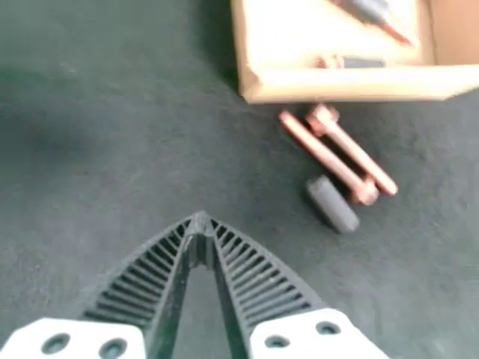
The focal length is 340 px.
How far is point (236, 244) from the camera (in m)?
0.114
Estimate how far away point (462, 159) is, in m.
0.228
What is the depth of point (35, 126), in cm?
18.3
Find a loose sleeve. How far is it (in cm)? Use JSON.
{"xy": [332, 203], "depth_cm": 20.5}
